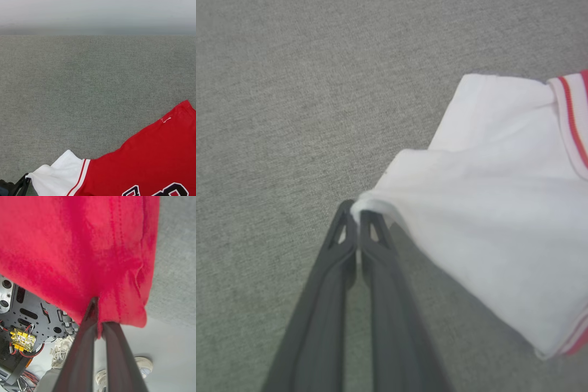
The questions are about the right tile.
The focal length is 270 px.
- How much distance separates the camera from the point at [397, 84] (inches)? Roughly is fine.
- About 6 in from the camera.
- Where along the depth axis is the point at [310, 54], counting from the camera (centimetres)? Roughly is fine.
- It's about 16 cm away.
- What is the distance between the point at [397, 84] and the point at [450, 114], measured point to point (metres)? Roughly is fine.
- Roughly 0.04 m.
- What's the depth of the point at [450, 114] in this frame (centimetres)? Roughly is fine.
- The depth is 15 cm.
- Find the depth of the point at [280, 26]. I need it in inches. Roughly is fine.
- That's 7 in.
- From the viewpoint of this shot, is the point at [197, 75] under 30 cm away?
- yes
